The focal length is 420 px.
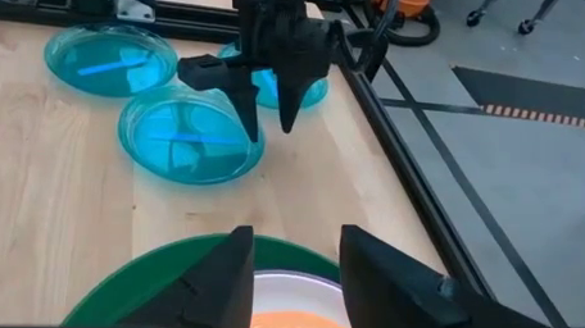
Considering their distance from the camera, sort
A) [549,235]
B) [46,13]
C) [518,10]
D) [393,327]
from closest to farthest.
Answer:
[393,327] → [46,13] → [549,235] → [518,10]

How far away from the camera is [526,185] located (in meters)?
2.118

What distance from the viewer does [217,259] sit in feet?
0.268

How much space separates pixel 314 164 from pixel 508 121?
2.390 meters

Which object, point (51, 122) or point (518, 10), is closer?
point (51, 122)

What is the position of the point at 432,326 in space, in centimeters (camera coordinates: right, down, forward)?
(2.0, 2.4, 6.3)

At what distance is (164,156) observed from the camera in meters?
0.416

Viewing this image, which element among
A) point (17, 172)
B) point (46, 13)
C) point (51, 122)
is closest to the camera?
point (17, 172)

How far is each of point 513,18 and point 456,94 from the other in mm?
1794

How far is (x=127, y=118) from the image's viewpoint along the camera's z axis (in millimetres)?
431

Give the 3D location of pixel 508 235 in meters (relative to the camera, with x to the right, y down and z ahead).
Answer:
(0.900, 0.300, 1.827)

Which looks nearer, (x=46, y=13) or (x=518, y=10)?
(x=46, y=13)

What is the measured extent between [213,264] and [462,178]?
2093 mm

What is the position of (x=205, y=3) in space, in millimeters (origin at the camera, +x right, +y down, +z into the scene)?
(-138, -254, 650)

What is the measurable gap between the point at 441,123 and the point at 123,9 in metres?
2.025

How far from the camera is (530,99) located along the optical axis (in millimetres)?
2789

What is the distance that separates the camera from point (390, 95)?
7.716 ft

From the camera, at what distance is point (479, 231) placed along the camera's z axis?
1.794 metres

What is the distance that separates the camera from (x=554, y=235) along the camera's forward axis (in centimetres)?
191.6

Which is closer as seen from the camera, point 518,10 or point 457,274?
point 457,274

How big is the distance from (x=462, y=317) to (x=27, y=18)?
24.00 inches

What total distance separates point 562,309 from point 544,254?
0.820 feet

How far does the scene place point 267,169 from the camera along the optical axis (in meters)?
0.450
